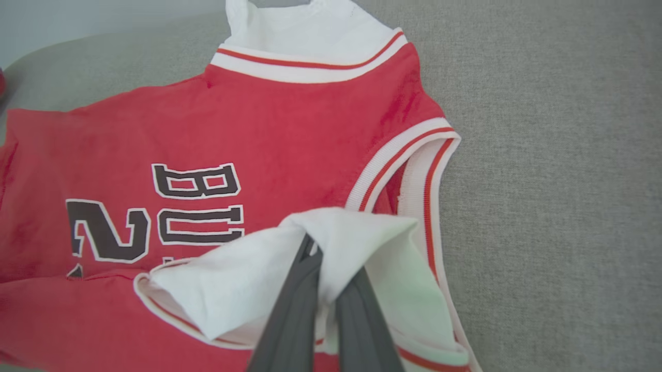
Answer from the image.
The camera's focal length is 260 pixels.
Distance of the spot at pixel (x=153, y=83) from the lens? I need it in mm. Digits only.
240
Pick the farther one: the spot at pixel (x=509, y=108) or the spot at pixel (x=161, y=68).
spot at pixel (x=161, y=68)
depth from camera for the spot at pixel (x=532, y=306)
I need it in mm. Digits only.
123
